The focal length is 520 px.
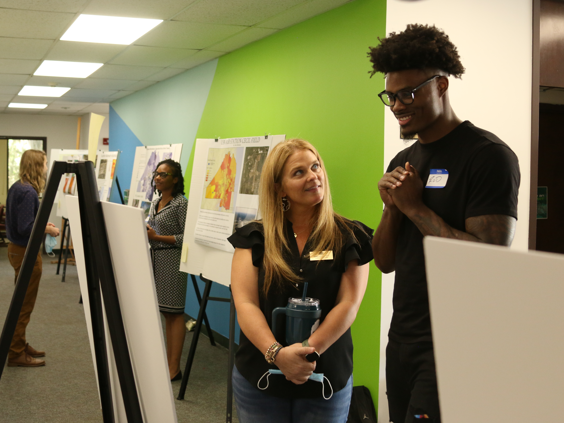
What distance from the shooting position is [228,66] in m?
4.64

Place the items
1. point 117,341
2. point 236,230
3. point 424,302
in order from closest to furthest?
1. point 117,341
2. point 424,302
3. point 236,230

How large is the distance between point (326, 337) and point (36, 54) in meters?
4.50

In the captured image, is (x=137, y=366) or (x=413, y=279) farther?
(x=413, y=279)

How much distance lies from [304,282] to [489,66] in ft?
5.80

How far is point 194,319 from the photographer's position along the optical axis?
17.1 feet

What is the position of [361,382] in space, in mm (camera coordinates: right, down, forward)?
(461, 989, 3001)

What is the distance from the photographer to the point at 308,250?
1752 millimetres

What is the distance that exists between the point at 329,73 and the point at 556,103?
6.34 ft

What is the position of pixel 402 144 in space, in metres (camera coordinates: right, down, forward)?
(0.64, -0.36, 2.78)

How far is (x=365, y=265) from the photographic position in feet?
5.87

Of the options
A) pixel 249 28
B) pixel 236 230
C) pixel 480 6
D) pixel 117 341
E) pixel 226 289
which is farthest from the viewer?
pixel 226 289

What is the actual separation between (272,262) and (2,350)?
794mm

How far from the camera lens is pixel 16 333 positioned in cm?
397

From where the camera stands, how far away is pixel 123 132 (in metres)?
7.75

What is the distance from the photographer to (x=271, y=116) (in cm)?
389

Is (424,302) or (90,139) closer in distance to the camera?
(424,302)

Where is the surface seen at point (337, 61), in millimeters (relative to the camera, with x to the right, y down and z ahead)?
(337, -918, 3173)

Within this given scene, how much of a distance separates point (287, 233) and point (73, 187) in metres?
6.52

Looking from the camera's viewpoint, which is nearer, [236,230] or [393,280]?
[236,230]

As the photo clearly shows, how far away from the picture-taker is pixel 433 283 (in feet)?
1.76

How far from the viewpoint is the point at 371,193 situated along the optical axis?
2.92m

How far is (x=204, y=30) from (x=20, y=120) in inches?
301
